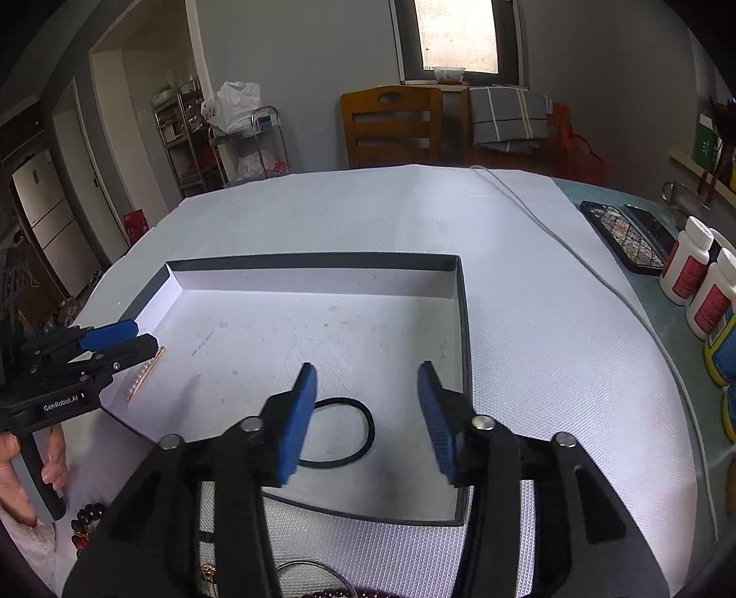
Estimate the camera's range to the point at [297, 439].
8.1 centimetres.

Which one's further back, the point at [327, 472] or the point at [296, 104]?
The point at [296, 104].

If I drew a straight line from the point at [327, 472] to the point at [421, 228], how long would it be?
25.8 centimetres.

The point at [600, 296]: less than 8.1 centimetres from camera?
No.

what is distance of the point at [558, 458] to the camera
5.5 centimetres.

What's the z-distance of the point at [381, 169] from the camera?
46.9 centimetres.

The point at [421, 228] is how far from the camera?
30.5 centimetres.

